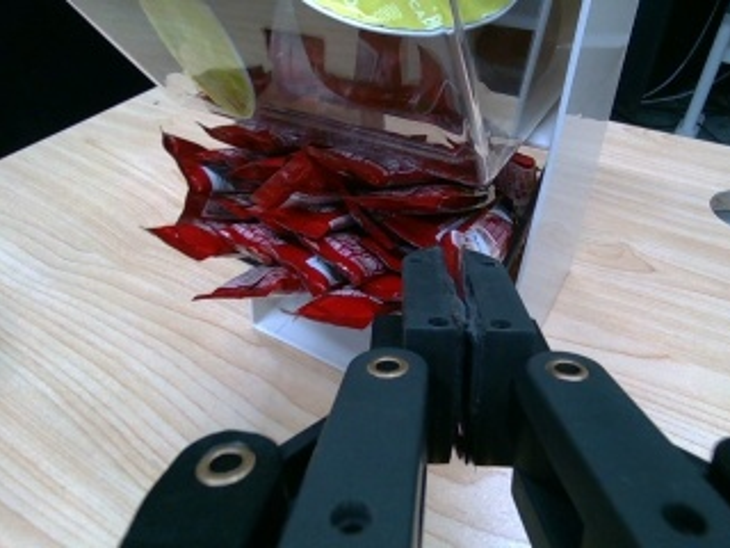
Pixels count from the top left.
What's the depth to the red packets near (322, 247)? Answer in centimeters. 16.2
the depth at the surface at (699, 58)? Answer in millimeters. 1559
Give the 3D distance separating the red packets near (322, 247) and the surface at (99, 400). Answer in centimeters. 16.6
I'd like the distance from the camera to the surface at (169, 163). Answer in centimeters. 42.1
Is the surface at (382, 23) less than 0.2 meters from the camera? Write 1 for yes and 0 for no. 1
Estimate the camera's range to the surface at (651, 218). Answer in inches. 12.3
